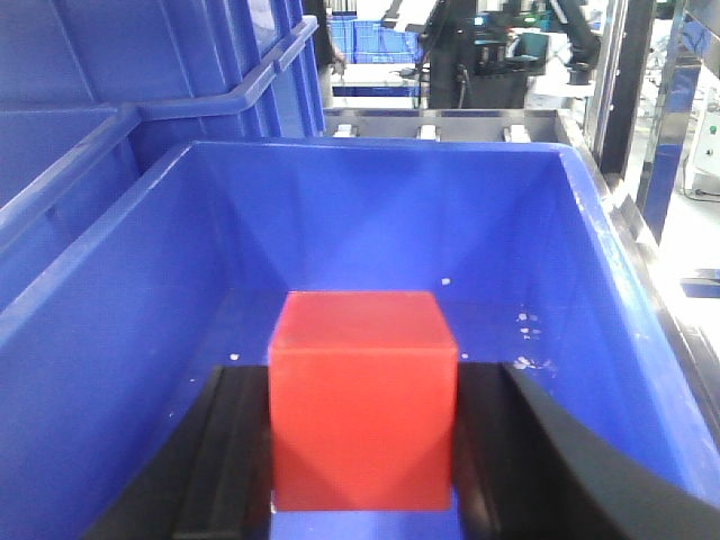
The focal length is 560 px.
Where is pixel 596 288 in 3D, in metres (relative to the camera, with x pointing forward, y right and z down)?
(0.338, 0.142, 0.021)

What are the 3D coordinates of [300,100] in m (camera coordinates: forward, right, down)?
(0.722, -0.077, -0.197)

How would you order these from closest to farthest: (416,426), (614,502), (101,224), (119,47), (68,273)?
(614,502) → (416,426) → (68,273) → (101,224) → (119,47)

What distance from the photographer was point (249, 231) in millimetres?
549

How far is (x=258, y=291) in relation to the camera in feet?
1.915

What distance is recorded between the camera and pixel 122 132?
483 mm

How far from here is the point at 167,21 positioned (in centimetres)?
47.9

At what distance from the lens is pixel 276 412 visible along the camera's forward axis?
10.4 cm

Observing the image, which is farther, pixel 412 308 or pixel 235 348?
pixel 235 348

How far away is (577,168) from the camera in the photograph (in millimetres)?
439

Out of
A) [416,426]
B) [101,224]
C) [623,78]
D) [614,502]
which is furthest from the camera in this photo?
[623,78]

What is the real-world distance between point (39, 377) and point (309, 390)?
0.279 meters

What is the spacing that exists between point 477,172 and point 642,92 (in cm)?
47.4

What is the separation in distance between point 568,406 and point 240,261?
1.099 feet

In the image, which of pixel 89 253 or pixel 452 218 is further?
pixel 452 218

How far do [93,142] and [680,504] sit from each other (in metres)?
0.475

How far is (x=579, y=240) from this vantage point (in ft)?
1.242

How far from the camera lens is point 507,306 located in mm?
550

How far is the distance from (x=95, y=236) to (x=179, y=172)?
122 millimetres

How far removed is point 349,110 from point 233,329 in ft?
1.728

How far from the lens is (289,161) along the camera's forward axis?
50.4 centimetres

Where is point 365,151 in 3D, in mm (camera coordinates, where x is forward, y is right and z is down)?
(488, 4, -89)

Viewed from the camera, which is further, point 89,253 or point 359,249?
point 359,249
